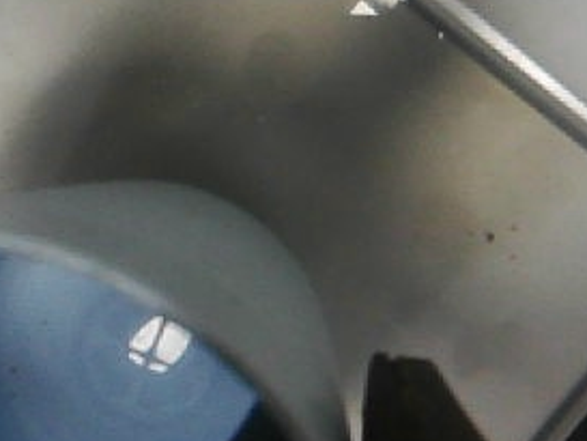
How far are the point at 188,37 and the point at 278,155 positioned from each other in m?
0.02

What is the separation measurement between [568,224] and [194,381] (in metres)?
0.07

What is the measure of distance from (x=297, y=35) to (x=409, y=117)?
2.3 cm

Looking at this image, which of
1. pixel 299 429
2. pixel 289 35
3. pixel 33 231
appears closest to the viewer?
pixel 299 429

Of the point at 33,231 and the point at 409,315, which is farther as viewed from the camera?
the point at 409,315

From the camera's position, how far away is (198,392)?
7.25 inches

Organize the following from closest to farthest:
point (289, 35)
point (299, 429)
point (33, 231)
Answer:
point (299, 429) → point (33, 231) → point (289, 35)

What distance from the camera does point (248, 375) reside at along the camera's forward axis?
0.11 m

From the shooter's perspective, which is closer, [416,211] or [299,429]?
[299,429]

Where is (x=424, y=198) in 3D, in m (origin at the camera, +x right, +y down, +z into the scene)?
(0.022, -0.004, 0.173)

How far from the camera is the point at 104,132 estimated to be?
17.3 cm

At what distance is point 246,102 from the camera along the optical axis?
17.2cm

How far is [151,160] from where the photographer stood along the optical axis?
0.17m

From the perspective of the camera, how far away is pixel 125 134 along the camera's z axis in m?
0.17

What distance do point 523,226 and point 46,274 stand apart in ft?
0.26

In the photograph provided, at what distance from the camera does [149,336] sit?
7.18 inches

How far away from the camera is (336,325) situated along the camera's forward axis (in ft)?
0.57

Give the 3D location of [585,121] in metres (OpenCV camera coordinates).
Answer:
(0.050, -0.017, 0.176)

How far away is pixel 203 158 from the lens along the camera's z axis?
0.17 meters

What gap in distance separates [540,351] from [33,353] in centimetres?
8.6

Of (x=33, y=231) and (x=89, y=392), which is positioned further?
(x=89, y=392)

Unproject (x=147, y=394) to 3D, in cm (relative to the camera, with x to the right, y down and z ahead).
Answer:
(-2.5, 3.0, 18.4)

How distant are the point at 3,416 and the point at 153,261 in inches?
2.26
